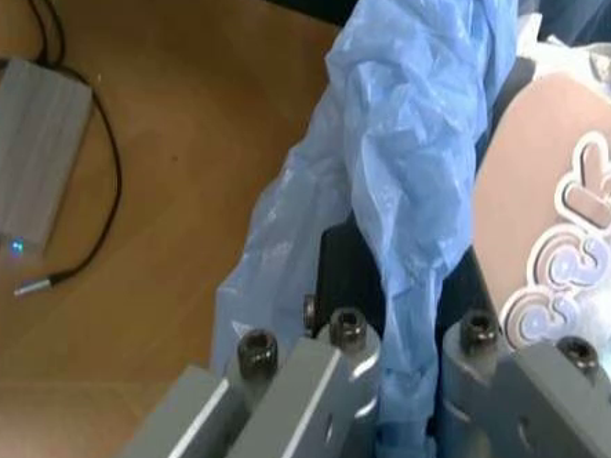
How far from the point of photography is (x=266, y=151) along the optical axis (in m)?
1.020

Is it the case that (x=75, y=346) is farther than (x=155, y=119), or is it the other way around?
(x=155, y=119)

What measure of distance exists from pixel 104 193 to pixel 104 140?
8.7 cm

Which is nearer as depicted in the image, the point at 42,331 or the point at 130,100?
the point at 42,331

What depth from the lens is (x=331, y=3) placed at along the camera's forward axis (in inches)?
8.08

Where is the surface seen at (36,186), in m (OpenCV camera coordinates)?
(-0.456, -0.054, 0.806)

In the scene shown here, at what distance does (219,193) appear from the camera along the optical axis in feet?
3.122

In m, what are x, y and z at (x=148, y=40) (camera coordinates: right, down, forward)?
(-0.339, -0.307, 1.001)

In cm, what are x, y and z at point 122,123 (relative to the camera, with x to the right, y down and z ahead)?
(-36.2, -15.8, 92.5)

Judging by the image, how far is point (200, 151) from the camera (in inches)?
37.94

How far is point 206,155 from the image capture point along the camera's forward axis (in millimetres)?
966

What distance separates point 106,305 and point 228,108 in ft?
1.326

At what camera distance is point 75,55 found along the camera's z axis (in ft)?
3.062

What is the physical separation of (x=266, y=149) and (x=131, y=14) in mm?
364

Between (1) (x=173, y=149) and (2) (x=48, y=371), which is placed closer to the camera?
(2) (x=48, y=371)

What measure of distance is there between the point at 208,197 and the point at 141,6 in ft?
1.220

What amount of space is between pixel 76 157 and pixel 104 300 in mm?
213

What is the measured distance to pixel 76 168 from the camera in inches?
34.17

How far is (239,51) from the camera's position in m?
1.076

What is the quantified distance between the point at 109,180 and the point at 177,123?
16.2cm

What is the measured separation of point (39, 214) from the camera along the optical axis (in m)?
0.796
